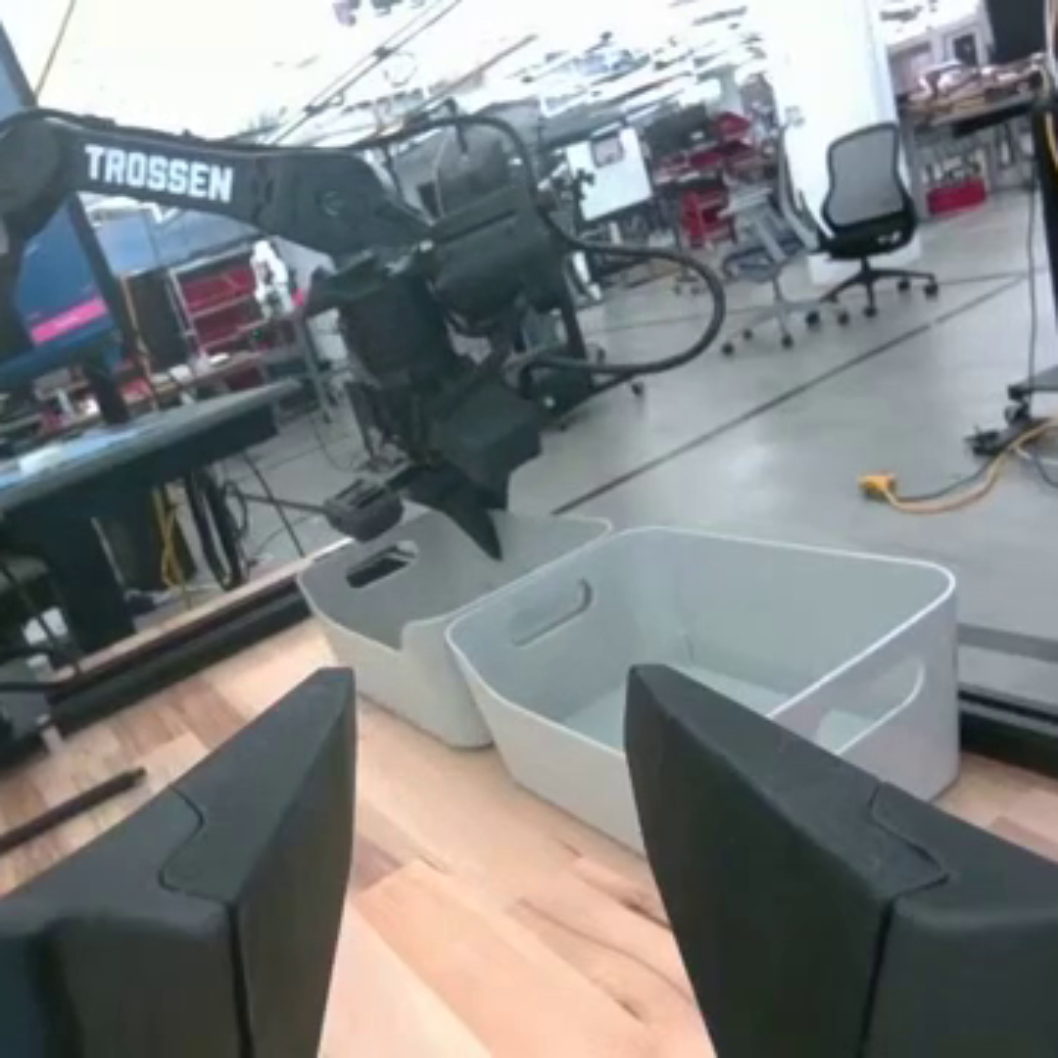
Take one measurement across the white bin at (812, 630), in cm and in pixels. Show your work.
Real span ≈ 19.2 cm
Edge pixels: (486, 714), (952, 634)
Span in pixels = √((952 − 486)² + (714 − 634)²) = 473 px
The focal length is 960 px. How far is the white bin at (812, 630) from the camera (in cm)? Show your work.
Distance from the camera = focal length × real span ÷ span in pixels = 960 × 19.2 ÷ 473 = 39.0 cm
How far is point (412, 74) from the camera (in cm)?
505.6
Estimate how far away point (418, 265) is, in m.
0.555
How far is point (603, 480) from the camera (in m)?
3.999
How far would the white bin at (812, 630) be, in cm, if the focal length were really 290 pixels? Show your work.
Distance from the camera = focal length × real span ÷ span in pixels = 290 × 19.2 ÷ 473 = 11.8 cm
